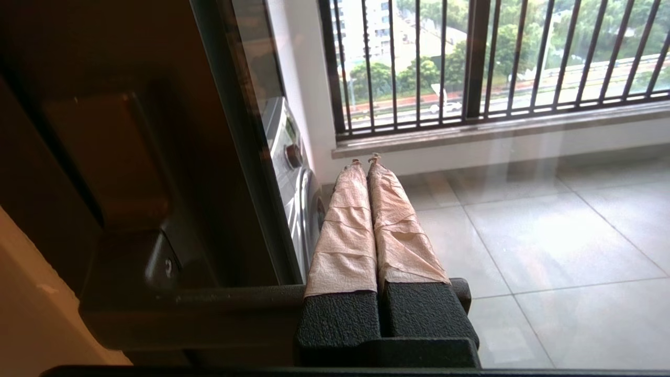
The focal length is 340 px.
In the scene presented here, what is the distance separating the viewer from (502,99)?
1861 millimetres

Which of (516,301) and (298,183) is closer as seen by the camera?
(298,183)

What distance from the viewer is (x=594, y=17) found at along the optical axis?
1626 mm

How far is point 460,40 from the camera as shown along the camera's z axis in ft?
5.487

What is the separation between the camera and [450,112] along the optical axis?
1901 millimetres

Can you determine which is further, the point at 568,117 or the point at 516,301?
the point at 568,117

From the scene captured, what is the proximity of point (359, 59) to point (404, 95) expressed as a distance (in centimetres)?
31.5

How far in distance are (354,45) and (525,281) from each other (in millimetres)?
1321

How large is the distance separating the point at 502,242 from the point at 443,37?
1.029 meters

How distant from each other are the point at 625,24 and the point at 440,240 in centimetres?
141.7

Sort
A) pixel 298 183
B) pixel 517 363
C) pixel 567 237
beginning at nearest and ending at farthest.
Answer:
pixel 298 183, pixel 517 363, pixel 567 237

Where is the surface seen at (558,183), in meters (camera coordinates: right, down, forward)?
(1.184, -0.062, 1.778)

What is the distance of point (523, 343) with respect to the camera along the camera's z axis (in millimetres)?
1155

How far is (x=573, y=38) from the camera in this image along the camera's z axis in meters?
1.682

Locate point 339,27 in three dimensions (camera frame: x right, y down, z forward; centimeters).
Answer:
(2.3, -81.2, 163.0)

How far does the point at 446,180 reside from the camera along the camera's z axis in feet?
6.274

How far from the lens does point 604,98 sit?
6.077 ft

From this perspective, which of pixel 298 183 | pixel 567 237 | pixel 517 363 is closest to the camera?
pixel 298 183

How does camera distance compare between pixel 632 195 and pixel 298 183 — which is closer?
pixel 298 183

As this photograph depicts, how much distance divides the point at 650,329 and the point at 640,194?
80.3 cm

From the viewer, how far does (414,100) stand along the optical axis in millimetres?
1855

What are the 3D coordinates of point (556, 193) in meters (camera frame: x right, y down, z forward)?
(1.138, -0.009, 1.726)

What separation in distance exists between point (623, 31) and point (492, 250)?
1.307 meters
